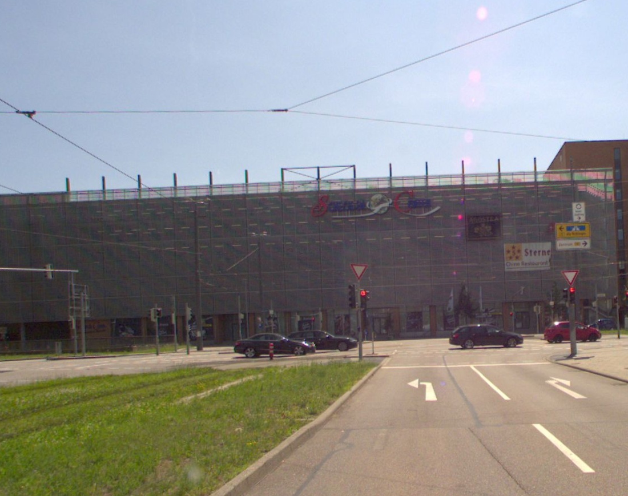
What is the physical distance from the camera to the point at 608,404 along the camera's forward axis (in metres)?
9.41

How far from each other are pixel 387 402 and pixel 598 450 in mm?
5713

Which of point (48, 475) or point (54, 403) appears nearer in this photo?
point (48, 475)

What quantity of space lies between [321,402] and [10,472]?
543 cm

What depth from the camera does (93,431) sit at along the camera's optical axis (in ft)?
26.8

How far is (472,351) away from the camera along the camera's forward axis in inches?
1174

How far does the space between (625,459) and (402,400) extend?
6369mm

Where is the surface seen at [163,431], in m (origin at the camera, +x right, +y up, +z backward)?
(-2.15, -2.72, -8.71)

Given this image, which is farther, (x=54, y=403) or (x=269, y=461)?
(x=54, y=403)

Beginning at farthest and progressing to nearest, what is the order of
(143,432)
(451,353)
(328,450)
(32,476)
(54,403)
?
(451,353) > (54,403) > (143,432) > (328,450) > (32,476)

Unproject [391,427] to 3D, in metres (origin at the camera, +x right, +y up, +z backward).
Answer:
(1.20, -2.74, -8.35)

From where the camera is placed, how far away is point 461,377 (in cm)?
1600

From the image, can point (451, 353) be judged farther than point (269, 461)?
Yes

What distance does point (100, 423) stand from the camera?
9.65 meters

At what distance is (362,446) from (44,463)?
3583mm

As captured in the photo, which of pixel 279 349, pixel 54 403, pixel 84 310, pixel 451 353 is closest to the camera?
pixel 54 403

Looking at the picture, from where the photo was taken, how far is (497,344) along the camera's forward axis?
104 feet

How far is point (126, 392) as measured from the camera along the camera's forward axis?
1517 cm

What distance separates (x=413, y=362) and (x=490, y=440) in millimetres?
16563

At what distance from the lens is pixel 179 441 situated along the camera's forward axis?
25.4 feet

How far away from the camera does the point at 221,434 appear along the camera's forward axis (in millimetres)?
7954

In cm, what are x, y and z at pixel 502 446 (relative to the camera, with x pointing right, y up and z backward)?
(237, -247, -645)

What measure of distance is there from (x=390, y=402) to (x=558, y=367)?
964cm
